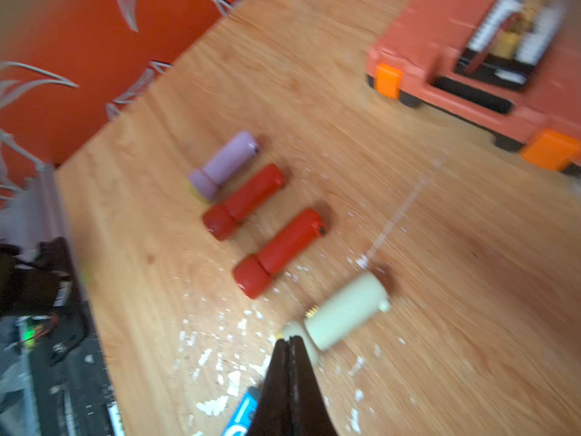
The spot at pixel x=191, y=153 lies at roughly 435 millimeters from the camera.
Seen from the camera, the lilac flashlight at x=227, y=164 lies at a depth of 363 millimeters.
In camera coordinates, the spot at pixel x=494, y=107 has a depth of 264 millimeters.
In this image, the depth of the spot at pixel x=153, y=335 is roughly 337 millimeters.
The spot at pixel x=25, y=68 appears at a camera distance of 442 millimeters.
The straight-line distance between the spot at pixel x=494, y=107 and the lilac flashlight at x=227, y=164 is 334 millimeters.
